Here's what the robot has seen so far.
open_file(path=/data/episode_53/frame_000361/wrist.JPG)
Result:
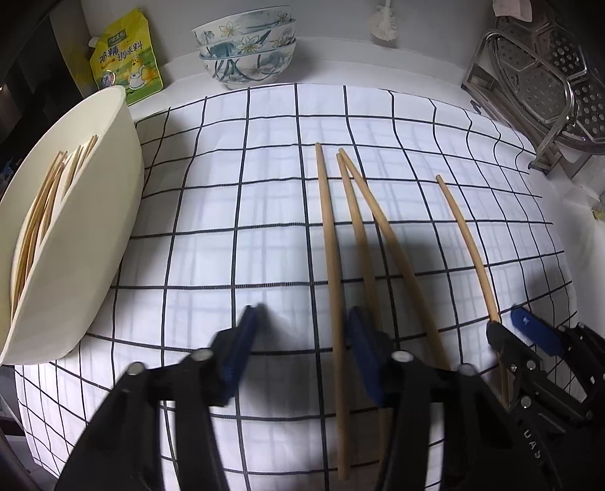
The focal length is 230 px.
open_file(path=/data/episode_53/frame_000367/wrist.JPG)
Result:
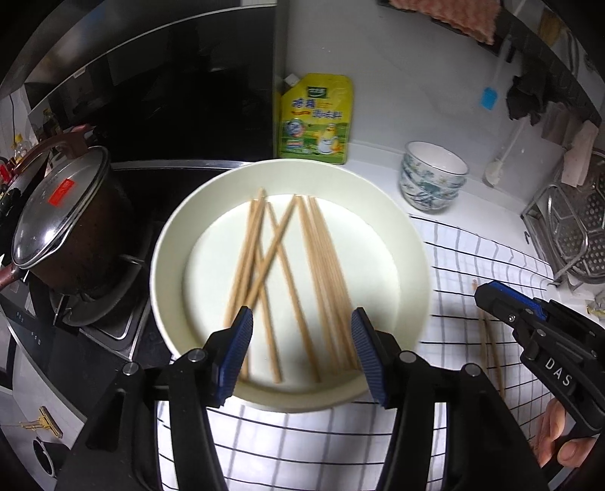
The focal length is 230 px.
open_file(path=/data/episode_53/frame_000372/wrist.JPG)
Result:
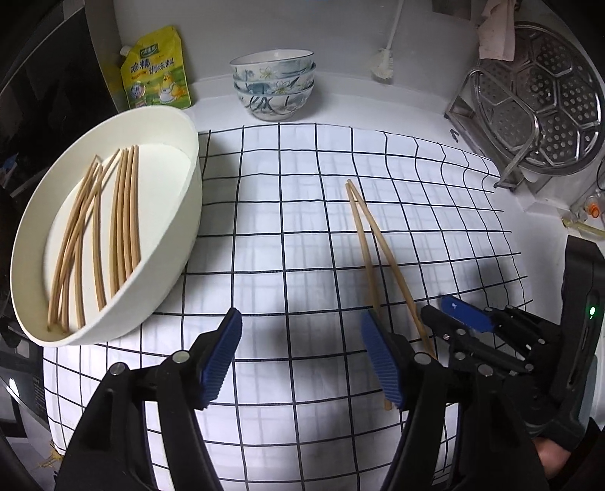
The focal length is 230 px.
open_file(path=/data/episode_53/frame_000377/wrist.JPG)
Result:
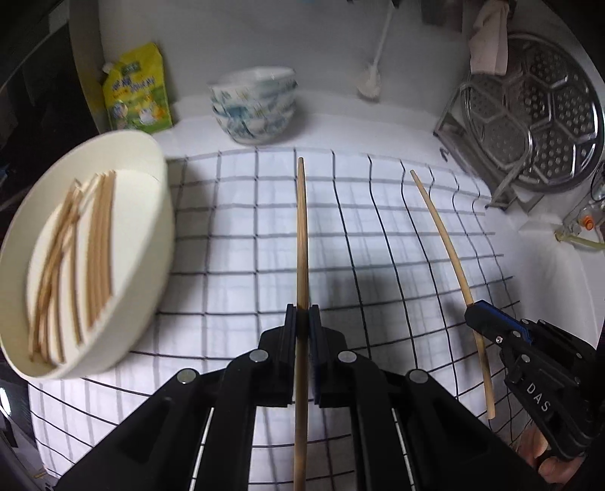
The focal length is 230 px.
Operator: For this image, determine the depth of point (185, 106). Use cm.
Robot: around 31.7 cm
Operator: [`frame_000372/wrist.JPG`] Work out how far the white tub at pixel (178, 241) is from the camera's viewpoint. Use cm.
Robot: around 15.7 cm
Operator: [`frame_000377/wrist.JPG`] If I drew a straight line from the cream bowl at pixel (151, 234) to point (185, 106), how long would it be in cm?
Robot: around 33.1 cm
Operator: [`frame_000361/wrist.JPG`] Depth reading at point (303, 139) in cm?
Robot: around 18.4 cm
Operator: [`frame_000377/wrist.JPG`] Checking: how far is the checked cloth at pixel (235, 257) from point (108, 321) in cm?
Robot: around 13.5 cm
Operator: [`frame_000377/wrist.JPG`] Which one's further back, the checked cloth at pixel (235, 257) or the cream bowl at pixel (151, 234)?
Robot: the checked cloth
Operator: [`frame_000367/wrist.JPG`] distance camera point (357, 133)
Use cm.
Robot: around 40.6 cm
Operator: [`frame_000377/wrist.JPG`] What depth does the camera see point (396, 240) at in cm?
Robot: around 25.1 cm
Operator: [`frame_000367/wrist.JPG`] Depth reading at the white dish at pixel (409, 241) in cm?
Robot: around 25.8 cm
